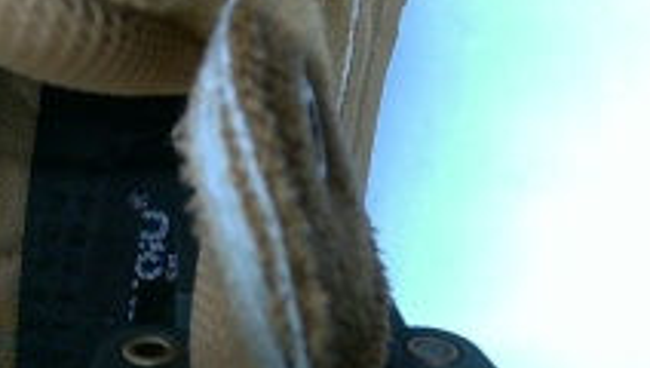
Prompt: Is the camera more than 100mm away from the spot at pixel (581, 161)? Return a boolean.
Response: True

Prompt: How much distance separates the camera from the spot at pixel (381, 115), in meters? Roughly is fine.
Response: About 0.27m.

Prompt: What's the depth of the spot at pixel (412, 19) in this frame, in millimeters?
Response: Maybe 265mm.

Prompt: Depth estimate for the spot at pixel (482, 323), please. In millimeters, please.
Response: I'd estimate 281mm.

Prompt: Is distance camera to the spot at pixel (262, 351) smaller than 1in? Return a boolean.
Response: False

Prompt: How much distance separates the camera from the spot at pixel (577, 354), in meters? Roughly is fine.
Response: 0.28m from the camera.

